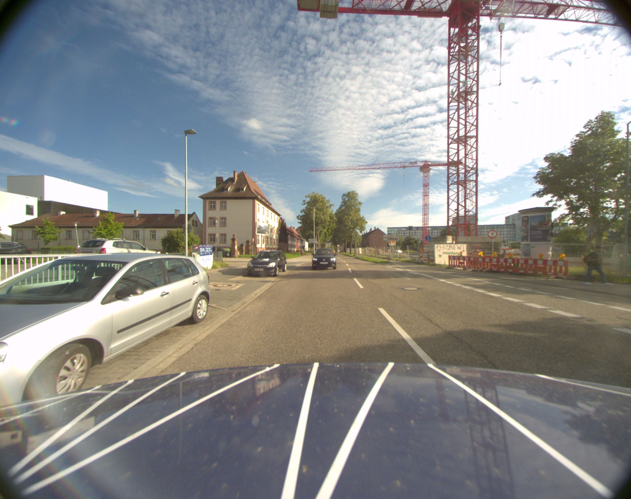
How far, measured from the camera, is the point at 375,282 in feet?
33.9

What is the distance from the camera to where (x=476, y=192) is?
22.3 m

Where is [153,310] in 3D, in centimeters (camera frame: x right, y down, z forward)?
(-242, 87, 329)

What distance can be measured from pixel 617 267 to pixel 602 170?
5881 millimetres

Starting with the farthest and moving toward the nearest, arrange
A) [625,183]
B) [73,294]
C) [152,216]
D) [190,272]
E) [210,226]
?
1. [152,216]
2. [210,226]
3. [625,183]
4. [190,272]
5. [73,294]

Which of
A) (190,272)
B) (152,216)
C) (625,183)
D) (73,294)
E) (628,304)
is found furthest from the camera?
(152,216)

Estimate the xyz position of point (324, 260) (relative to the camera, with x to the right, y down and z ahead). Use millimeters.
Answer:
(572, 641, 17345)

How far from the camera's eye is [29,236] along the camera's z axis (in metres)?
46.9

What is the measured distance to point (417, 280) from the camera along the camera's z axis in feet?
35.3

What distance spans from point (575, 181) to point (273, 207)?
58.0 meters

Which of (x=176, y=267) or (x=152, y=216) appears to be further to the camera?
(x=152, y=216)

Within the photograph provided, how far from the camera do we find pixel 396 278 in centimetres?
1152

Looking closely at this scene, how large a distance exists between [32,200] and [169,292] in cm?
8502

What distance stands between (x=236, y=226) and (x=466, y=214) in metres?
38.2

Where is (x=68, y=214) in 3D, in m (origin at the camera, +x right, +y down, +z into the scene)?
(-55.67, -8.43, 49.61)

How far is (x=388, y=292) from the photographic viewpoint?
7.95m

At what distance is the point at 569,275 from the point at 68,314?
21.5m

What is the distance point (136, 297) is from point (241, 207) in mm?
43539

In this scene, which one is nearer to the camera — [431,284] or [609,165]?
[431,284]

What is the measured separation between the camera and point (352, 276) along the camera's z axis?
41.0 ft

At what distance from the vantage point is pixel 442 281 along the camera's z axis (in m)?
10.5

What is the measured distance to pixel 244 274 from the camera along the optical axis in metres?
13.7
